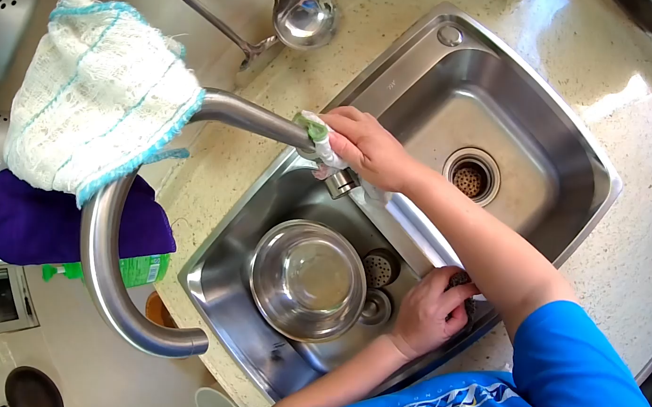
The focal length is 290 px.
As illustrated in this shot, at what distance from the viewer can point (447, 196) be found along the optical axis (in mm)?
284

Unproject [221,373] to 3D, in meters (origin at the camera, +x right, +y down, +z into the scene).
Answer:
(-0.207, 0.331, 0.471)

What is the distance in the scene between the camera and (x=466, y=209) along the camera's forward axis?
276mm

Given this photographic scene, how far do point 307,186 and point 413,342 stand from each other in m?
0.341

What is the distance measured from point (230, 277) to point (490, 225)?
50.2 centimetres

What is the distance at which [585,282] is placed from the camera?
274 millimetres

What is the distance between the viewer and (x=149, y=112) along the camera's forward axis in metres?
0.115

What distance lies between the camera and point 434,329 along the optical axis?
0.302 m

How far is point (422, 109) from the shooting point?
1.566 ft

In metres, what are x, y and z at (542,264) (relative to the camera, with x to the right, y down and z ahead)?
(0.217, 0.059, 0.228)

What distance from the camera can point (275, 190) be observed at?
55.6 cm

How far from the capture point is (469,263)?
279mm

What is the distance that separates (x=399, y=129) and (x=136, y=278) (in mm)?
546

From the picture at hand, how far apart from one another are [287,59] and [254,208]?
0.963 ft

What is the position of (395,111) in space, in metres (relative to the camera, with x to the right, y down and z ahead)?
(0.122, -0.164, 0.486)

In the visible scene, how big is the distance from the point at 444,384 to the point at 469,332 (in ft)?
0.421

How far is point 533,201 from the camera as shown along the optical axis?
0.414 m

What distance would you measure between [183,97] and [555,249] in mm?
521
